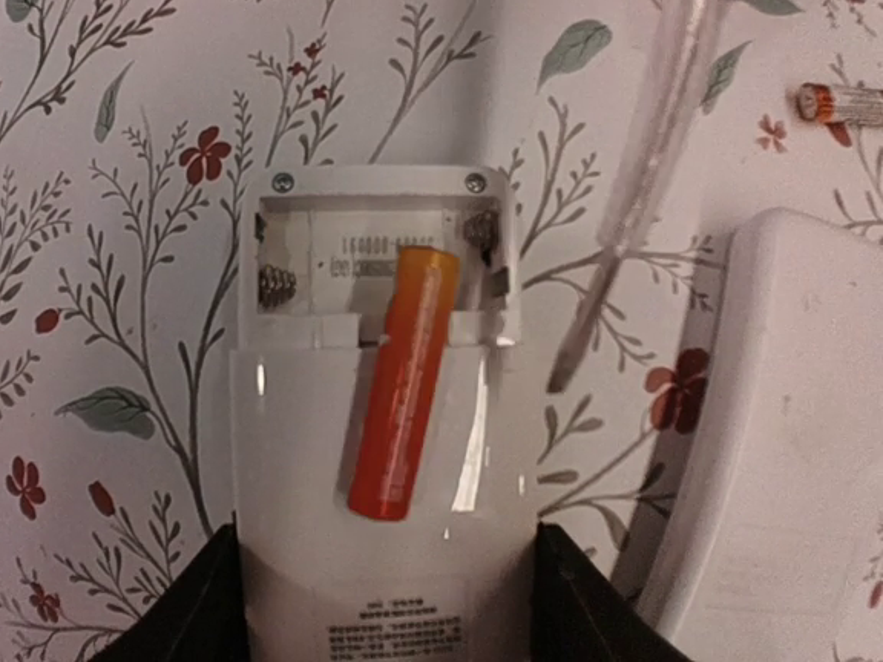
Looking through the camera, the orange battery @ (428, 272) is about 89 mm away.
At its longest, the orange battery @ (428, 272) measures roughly 47 mm.
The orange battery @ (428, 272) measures 10 mm across.
